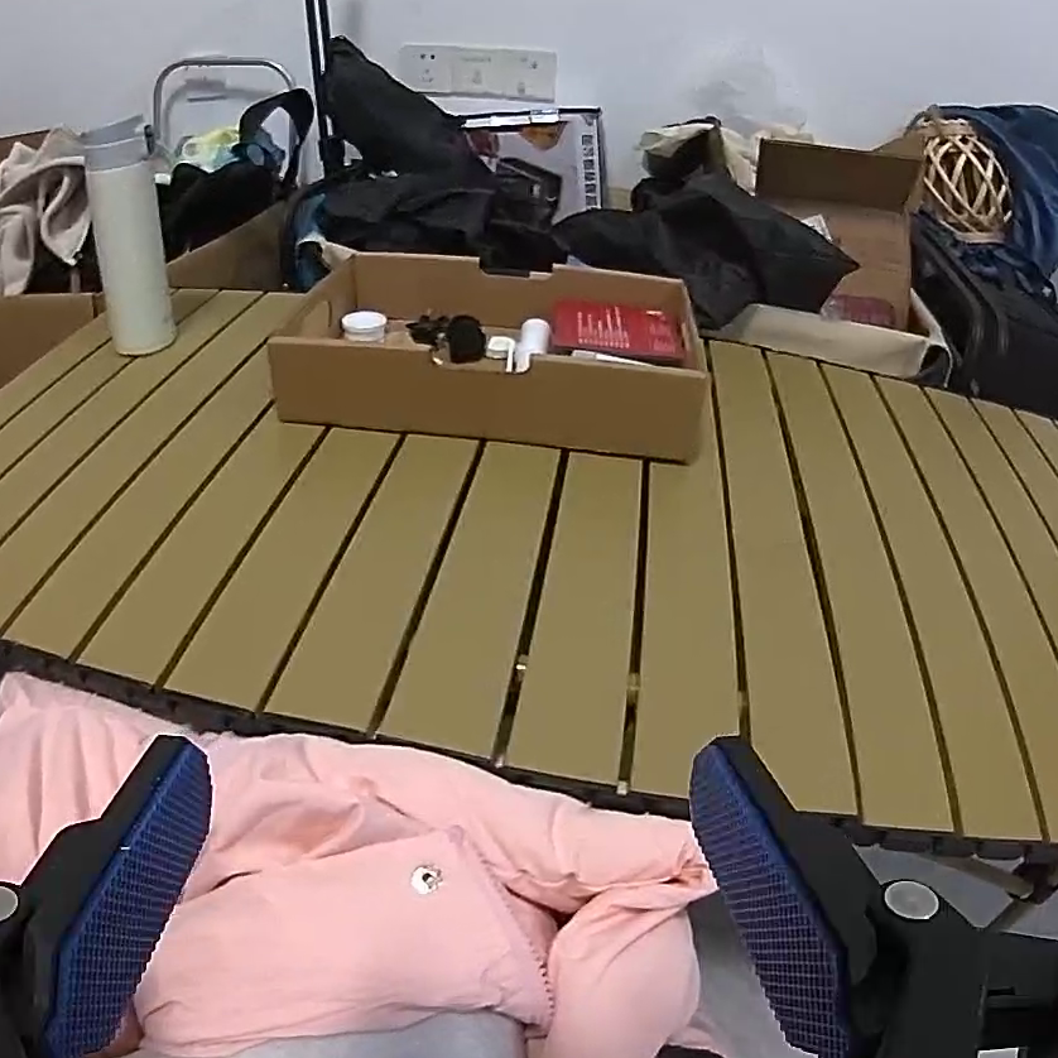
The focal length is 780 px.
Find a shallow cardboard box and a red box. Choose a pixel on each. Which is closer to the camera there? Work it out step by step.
Shallow cardboard box: pixel (491, 403), depth ≈ 54.1 cm
Red box: pixel (620, 330), depth ≈ 63.2 cm
Compare the depths: 54.1 < 63.2
Answer: shallow cardboard box
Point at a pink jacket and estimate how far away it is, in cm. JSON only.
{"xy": [365, 921], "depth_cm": 25.1}
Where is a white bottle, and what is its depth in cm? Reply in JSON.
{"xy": [128, 239], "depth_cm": 61.7}
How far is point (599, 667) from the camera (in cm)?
39.4
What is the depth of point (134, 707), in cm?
37.9
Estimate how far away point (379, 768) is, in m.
0.311
